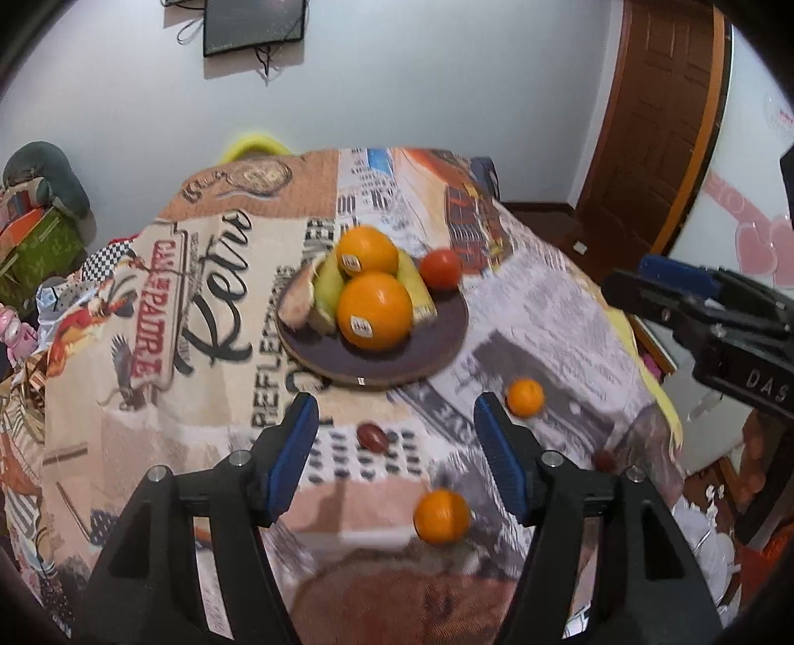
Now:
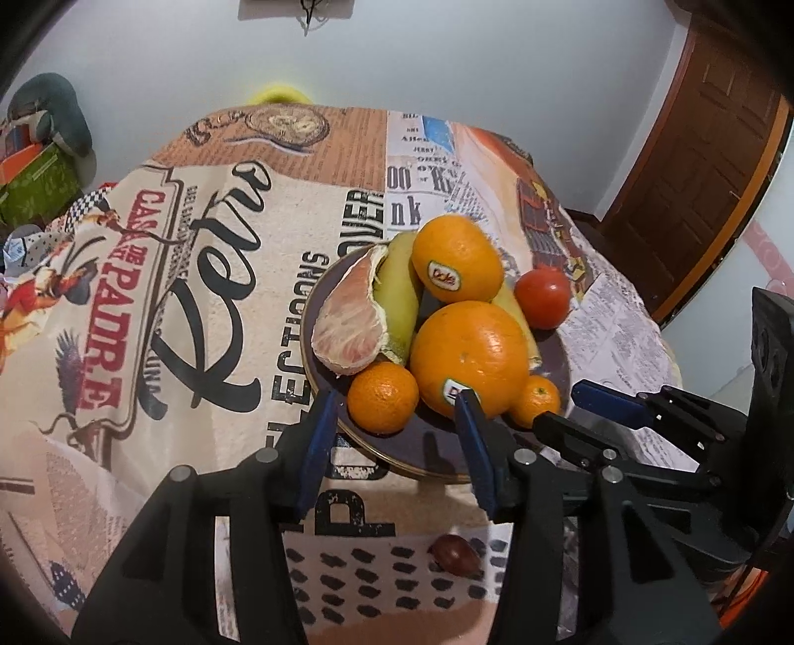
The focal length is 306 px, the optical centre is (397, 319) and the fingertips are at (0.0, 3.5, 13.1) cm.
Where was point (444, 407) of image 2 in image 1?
[355, 339]
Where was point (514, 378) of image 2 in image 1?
[399, 316]
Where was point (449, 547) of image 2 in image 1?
[369, 433]
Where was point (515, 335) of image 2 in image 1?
[399, 291]
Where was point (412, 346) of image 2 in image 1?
[337, 307]
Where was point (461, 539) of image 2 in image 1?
[378, 427]
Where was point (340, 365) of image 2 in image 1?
[291, 319]
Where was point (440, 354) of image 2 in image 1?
[348, 306]
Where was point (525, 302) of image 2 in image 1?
[423, 274]
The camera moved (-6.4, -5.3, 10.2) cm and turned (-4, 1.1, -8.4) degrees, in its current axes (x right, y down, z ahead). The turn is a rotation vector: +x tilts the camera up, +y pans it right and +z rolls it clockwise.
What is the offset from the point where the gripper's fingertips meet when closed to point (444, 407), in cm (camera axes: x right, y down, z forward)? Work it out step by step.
In image 1: (355, 339)
Lens distortion: small
Without the rotation = (355, 339) rotated by (4, -1.1, 8.4) degrees = (348, 311)
Disparity in x = 348 - 444 = -96 px
Pixels from centre = 348 - 397 = -49 px
Depth = (focal length * move right - pixels from centre * move ahead) / disparity = (306 * (-6.4) - (-49) * 10.2) / (-96) = (-1958.4 - (-499.8)) / (-96) = -1458.6 / (-96) = 15.2 cm
Right of the camera = (x - centre x) * depth / focal length = (444 - 397) * 15.2 / 306 = 2.3 cm
Down from the camera = (y - centre y) * depth / focal length = (407 - 319) * 15.2 / 306 = 4.4 cm
From the fingertips = (right, down, depth) - fingertips = (2.3, 4.4, 15.2) - (0.0, 3.5, 13.1) = (2.3, 0.9, 2.1) cm
Would closing now pinch that exact spot? no
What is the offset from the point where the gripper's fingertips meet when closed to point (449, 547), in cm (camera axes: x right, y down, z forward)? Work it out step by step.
In image 1: (369, 433)
Lens distortion: too large to triangulate
Estimated depth: about 11.9 cm
Right of the camera: about 2.6 cm
Down from the camera: about 11.3 cm
From the fingertips = (right, down, depth) - fingertips = (2.6, 11.3, 11.9) - (0.0, 3.5, 13.1) = (2.6, 7.8, -1.2) cm
Would closing now pinch that exact spot? no
